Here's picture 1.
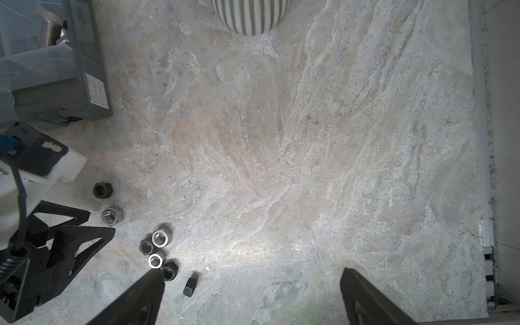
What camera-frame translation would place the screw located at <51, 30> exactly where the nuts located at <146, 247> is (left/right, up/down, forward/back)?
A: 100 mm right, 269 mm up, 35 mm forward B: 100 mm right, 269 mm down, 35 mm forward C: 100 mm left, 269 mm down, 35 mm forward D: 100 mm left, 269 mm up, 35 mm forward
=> B
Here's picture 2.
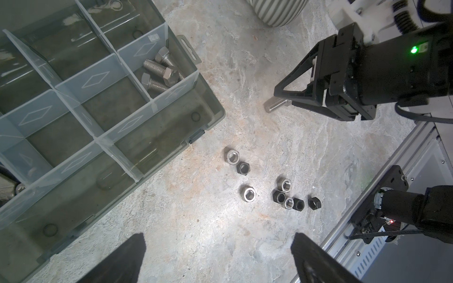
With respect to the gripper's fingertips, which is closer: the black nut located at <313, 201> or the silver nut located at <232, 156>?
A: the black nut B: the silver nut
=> B
